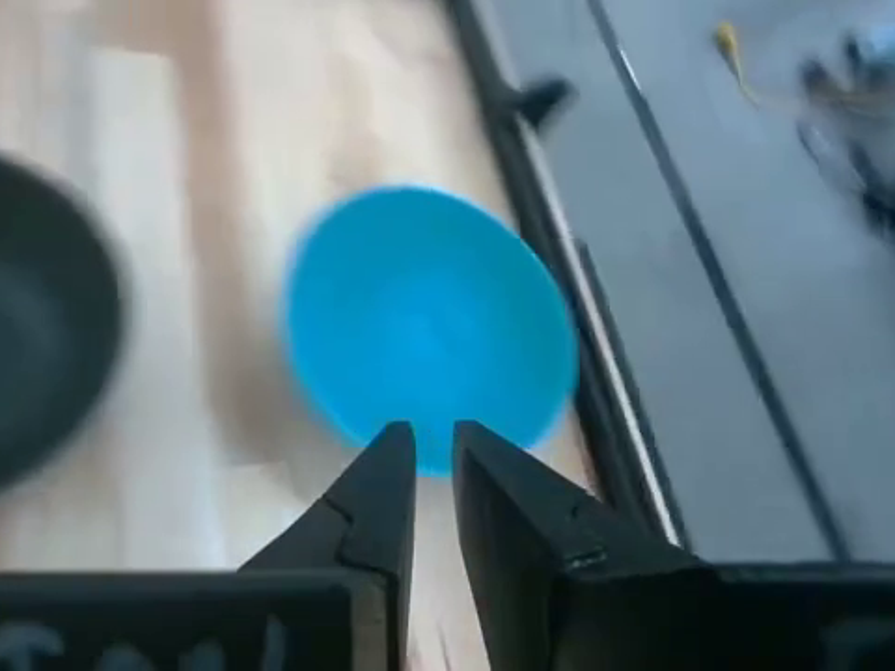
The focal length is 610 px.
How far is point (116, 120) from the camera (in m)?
0.355
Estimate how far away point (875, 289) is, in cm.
215.3
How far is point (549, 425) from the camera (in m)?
0.285
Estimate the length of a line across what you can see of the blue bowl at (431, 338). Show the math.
Actual span ≈ 14.6 cm
Opposite edges: (313, 230), (542, 436)
Span in pixels = √((542 - 313)² + (436 - 230)²) = 308 px
